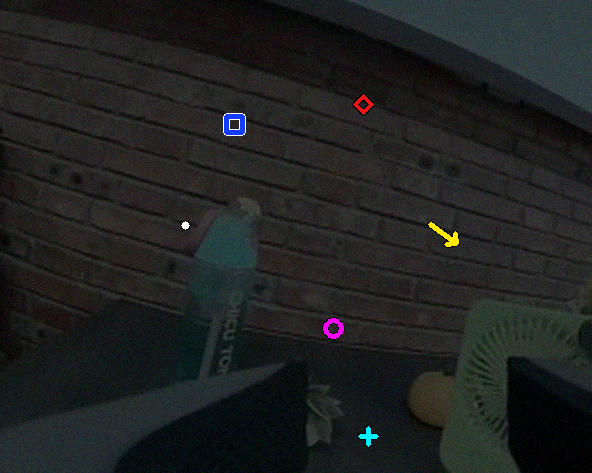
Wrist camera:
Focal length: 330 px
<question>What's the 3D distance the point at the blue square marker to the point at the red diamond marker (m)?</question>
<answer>My estimate is 0.278 meters.</answer>
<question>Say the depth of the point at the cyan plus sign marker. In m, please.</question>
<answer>Around 0.418 meters.</answer>
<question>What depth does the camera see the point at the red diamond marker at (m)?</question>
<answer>Looks like 0.683 meters.</answer>
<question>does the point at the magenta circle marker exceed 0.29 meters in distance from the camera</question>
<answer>yep</answer>
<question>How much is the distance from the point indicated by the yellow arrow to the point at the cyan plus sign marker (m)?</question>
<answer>approx 0.482 meters</answer>
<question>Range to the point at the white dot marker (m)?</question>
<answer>Maybe 0.711 meters.</answer>
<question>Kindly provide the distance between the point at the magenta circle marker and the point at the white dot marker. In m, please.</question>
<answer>Roughly 0.374 meters in a straight line.</answer>
